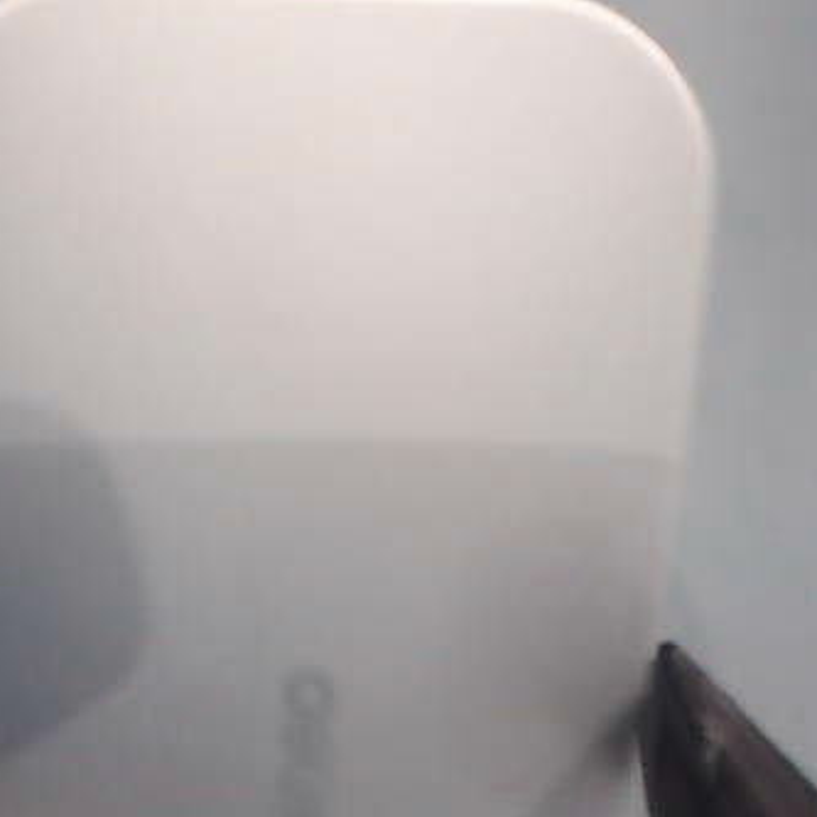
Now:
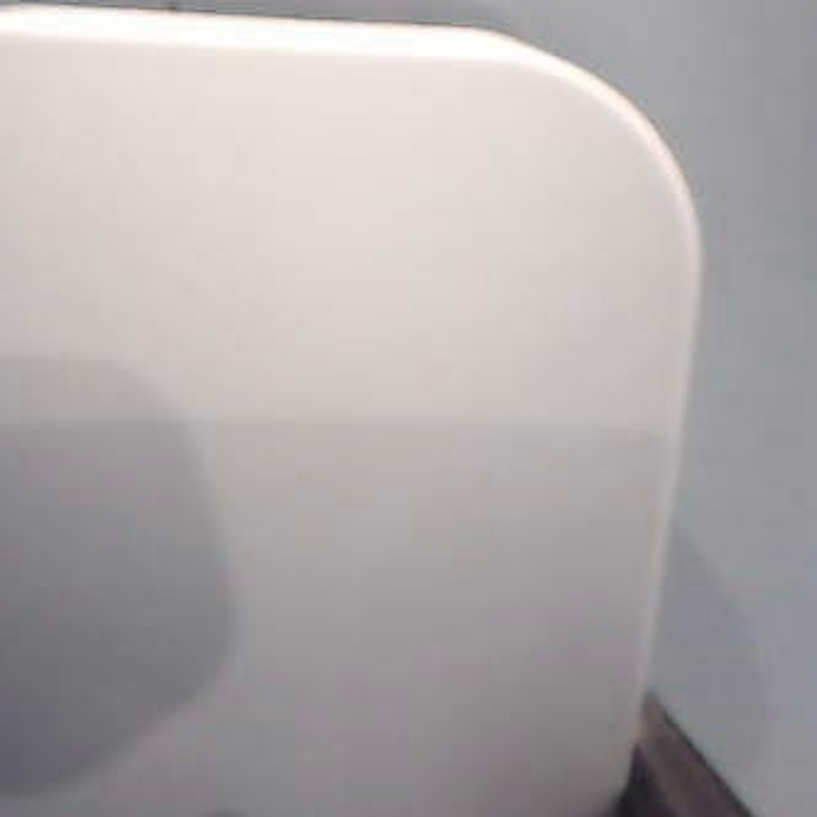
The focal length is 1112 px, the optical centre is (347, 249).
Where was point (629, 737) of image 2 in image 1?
moved
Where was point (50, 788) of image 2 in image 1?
[122, 669]
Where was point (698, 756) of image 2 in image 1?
on the gripper
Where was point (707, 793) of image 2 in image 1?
on the gripper
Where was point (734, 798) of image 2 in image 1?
on the gripper
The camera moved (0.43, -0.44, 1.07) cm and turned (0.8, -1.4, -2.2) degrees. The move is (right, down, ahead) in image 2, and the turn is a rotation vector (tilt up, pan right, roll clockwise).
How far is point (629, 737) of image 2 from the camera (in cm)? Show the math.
Same point in image 1: it moved, so can't triangulate
Depth ≈ 8.9 cm
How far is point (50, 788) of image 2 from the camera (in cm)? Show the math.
Same point in image 1: (122, 669)
Lens distortion: small
With the camera's turn undone = (122, 669) rotated by (-0.8, 1.4, 2.2) degrees = (133, 676)
Disparity in y = 676 - 788 = -112 px
Pixels from centre = 676 - 249 = 427 px
Depth = (focal length * move down - pixels from centre * move ahead) / disparity = (1112 * (-0.44) - 427 * 1.07) / (-112) = (-489.28 - 456.89) / (-112) = -946.17 / (-112) = 8.4 cm
